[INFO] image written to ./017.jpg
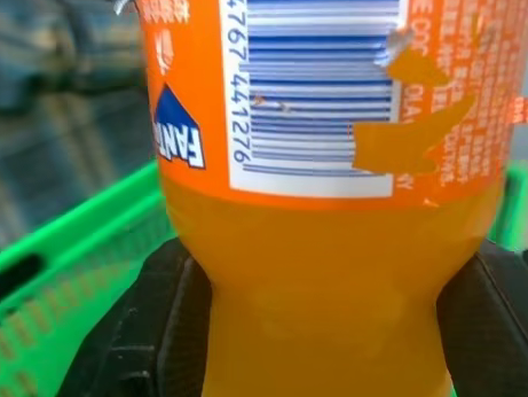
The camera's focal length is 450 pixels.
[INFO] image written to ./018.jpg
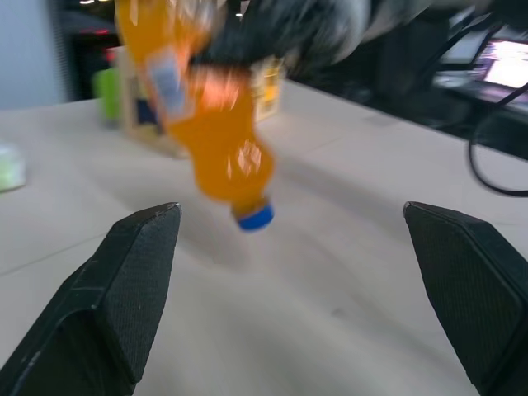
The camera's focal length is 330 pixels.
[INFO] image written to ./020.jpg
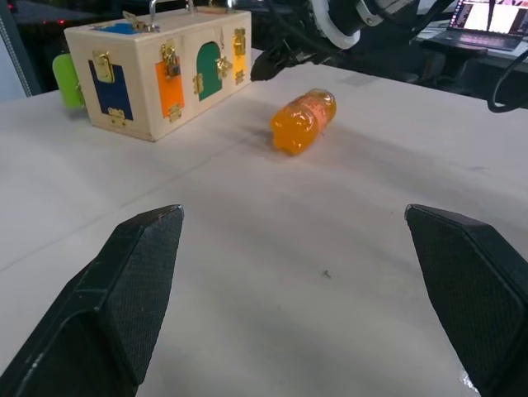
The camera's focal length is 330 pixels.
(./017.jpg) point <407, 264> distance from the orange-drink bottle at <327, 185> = 2 cm.
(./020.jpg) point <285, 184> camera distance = 33 cm.
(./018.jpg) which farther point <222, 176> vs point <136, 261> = Point <222, 176>.
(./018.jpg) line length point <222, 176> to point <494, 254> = 16 cm.
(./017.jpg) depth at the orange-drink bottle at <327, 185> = 6 cm.
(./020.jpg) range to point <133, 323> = 7 cm.
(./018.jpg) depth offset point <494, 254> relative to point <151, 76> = -11 cm.
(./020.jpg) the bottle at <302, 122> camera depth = 36 cm.
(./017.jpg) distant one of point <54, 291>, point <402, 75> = Point <54, 291>.
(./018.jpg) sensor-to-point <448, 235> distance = 8 cm.
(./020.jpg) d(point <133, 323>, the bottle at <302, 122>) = 32 cm.
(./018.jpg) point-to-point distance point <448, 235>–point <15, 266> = 29 cm.
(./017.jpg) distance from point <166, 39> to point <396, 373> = 7 cm.
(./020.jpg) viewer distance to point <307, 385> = 17 cm.
